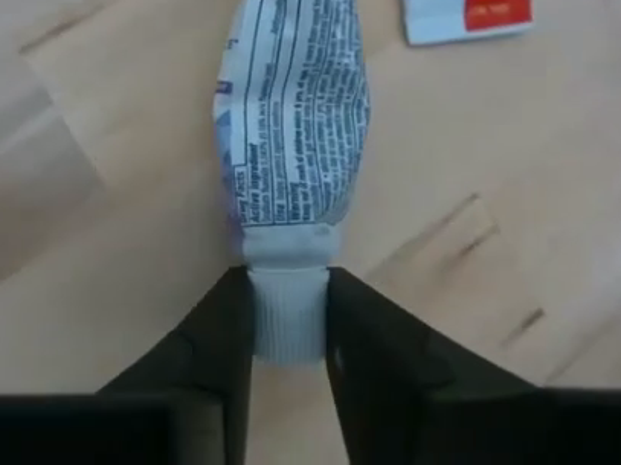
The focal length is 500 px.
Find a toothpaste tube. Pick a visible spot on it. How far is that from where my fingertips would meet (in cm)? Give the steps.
Where the fingertips would meet: pixel (290, 281), depth ~ 11.0 cm
Toothpaste tube: pixel (293, 96), depth ~ 9.2 cm
Forward = object depth - fingertip depth = 9.2 - 11.0 = -1.8 cm
Right of the fingertips ~ -0.1 cm
Down from the fingertips ~ -3.7 cm
Total distance = sqrt(forward**2 + right**2 + down**2) = sqrt((-1.8)**2 + (-0.1)**2 + (-3.7)**2) = 4.1 cm
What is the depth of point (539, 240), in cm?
10.9
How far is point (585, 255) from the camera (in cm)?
11.2
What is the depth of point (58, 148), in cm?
8.5
